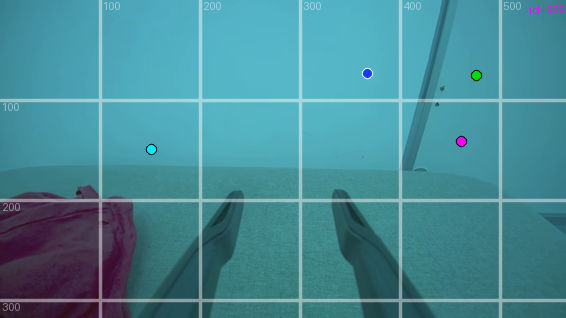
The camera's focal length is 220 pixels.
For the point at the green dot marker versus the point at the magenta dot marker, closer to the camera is the point at the green dot marker.
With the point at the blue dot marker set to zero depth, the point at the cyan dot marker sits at 12.1 centimetres.
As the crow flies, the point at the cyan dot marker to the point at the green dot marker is 86.1 centimetres.
